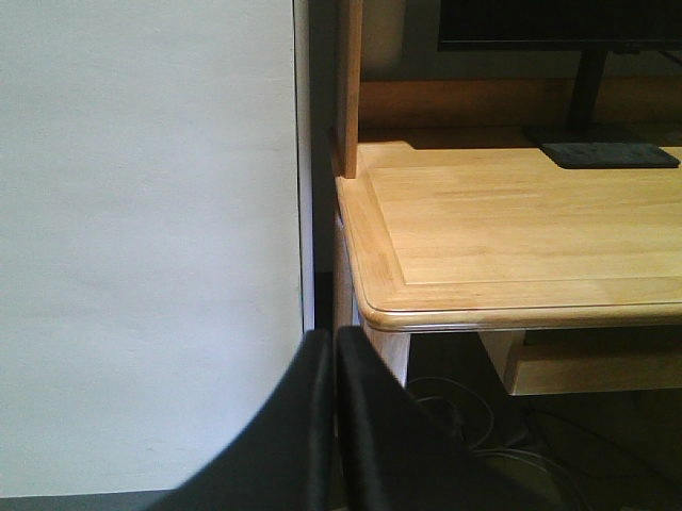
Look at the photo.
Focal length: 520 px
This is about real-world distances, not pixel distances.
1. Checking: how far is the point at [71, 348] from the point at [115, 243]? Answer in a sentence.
The Euclidean distance from the point at [71, 348] to the point at [115, 243] measures 8.3 in.
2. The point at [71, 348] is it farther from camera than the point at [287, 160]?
yes
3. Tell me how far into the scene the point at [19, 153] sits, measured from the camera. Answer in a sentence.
Measured from the camera, the point at [19, 153] is 26.7 in away.
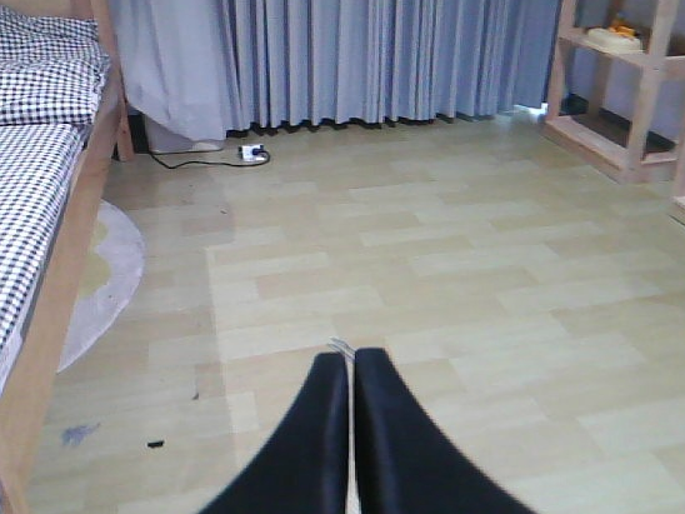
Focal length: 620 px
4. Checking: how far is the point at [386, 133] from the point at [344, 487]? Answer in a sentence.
The Euclidean distance from the point at [386, 133] to the point at [344, 487] measures 119.8 in.
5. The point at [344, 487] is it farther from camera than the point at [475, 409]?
no
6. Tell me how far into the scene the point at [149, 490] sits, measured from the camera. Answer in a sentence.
Measured from the camera, the point at [149, 490] is 47.7 in away.
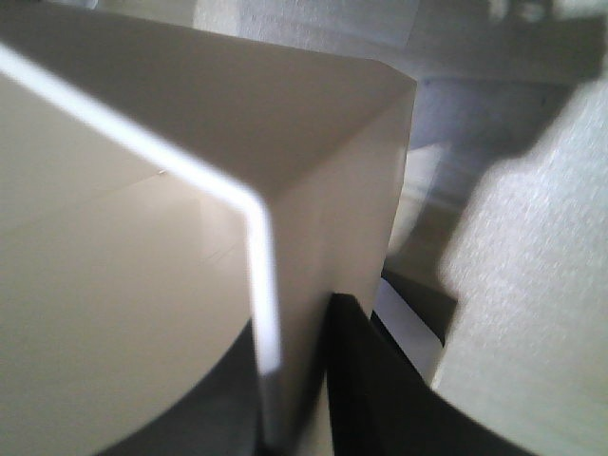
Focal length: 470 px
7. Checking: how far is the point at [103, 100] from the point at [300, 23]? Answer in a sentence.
The Euclidean distance from the point at [103, 100] to the point at [300, 23] measures 26.3 in.
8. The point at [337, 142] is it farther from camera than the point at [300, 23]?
no
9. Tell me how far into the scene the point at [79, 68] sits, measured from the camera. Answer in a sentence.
Measured from the camera, the point at [79, 68] is 3.1 in away.
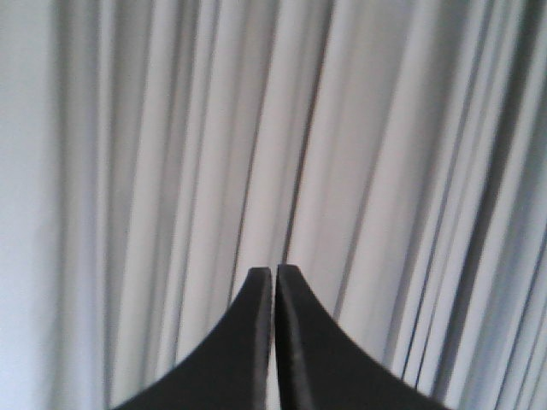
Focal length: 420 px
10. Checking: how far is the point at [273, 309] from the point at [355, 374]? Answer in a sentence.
The Euclidean distance from the point at [273, 309] to the point at [355, 374] measures 1.6 in.
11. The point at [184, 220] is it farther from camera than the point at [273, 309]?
yes
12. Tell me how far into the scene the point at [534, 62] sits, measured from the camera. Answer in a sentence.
Measured from the camera, the point at [534, 62] is 32.0 in away.
